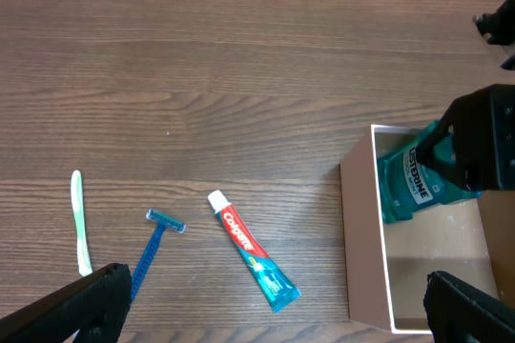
Q1. The bottle at pixel (414, 189) is the target. Which way does the blue razor at pixel (166, 222) have to move in the image to reach it, right or left?
[A] right
[B] left
A1. A

Q2. Which way should the gripper move sideways to line up with the green-and-white toothbrush at pixel (81, 244), left or right?
[A] left
[B] right
A2. A

Q3. which direction does the red-and-teal toothpaste tube at pixel (278, 289) need to be dragged to reach the green-and-white toothbrush at pixel (81, 244), right or left?
[A] right
[B] left
A3. B

Q4. Determine whether a 0.09 m forward translation of the gripper moves the fingertips beyond the point level with the red-and-teal toothpaste tube at pixel (278, 289).
[A] Yes
[B] No
A4. B

